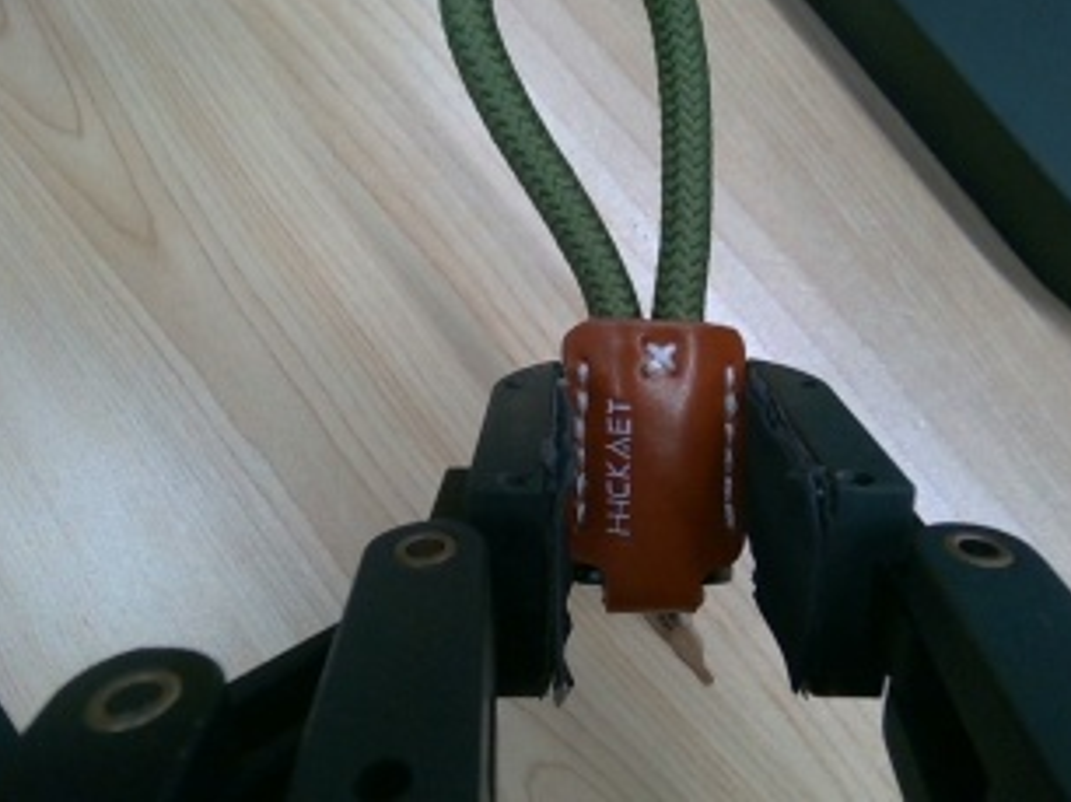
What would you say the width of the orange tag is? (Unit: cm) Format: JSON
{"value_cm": 1.9}
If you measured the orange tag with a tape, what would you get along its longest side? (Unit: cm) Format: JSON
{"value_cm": 3.1}
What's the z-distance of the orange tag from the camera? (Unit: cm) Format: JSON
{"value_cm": 8.2}
